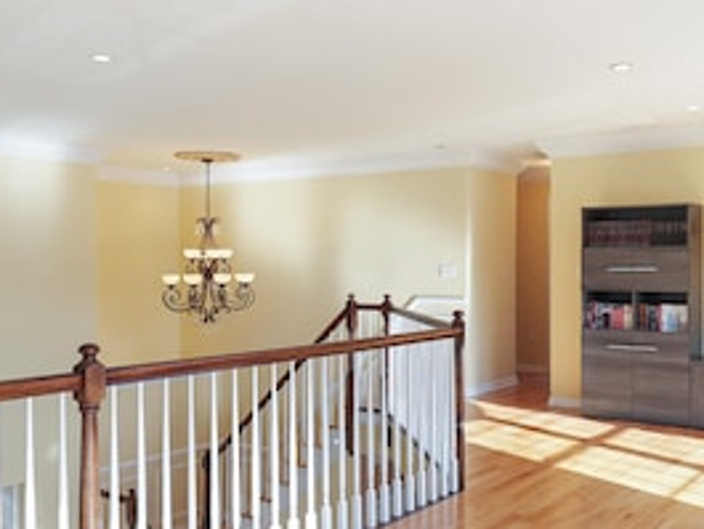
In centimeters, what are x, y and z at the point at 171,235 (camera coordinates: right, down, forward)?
(-212, -35, 997)

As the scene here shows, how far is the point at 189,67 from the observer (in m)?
4.78

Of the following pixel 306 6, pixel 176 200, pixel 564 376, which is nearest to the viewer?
pixel 306 6

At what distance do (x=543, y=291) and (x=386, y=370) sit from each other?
5.73 metres

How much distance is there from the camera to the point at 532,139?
7543 millimetres

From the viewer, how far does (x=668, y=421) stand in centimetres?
664

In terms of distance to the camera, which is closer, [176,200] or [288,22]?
[288,22]

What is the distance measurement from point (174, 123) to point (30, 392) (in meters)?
4.12

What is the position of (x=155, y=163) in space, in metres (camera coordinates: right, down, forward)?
(-2.14, -1.11, 9.24)

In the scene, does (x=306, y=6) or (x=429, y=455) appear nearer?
(x=306, y=6)

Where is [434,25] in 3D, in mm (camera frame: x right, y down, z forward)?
(396, -1131, 3937)

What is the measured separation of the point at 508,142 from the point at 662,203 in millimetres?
1514

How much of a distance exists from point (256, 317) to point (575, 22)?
6459 millimetres

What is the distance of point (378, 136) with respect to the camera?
24.0 feet

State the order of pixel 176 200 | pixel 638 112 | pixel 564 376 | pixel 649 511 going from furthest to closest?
1. pixel 176 200
2. pixel 564 376
3. pixel 638 112
4. pixel 649 511

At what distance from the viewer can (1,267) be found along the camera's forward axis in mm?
7358

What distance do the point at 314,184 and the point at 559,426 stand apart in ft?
13.1

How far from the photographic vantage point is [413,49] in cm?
437

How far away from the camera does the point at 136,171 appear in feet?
31.6

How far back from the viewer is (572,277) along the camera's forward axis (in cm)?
771

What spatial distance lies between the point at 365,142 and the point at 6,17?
4113 mm

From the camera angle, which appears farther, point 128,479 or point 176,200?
point 176,200

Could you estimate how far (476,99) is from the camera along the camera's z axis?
565cm
